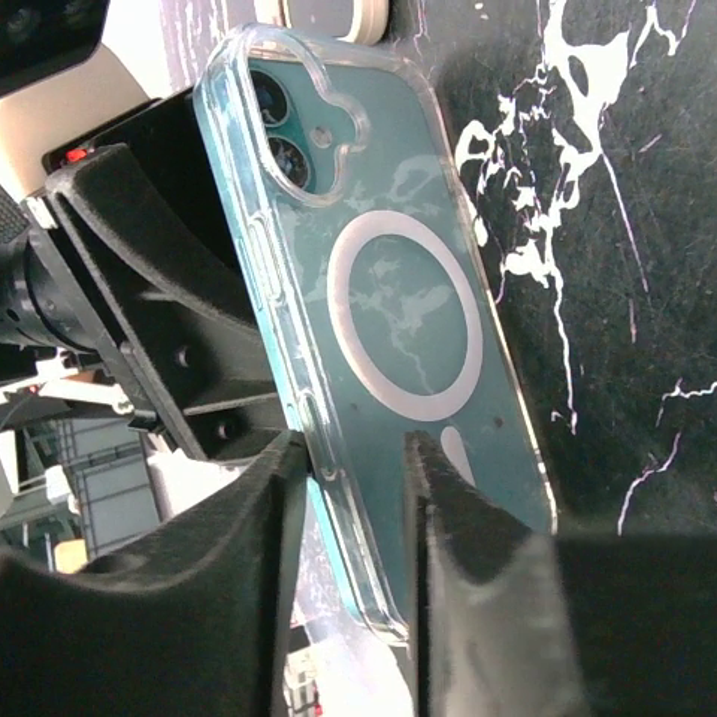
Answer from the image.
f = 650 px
Need the left-right offset of the phone case seen at (317, 108) wrt the fingertips.
Answer: To be in line with the phone case seen at (317, 108), the fingertips should slide 0.9 cm left.
How far forward, along the gripper's axis, is the phone case seen at (317, 108) from the tips of the jaws?
Answer: Depth-wise, along the approach, the phone case seen at (317, 108) lies in front of the fingers by 7.4 cm.
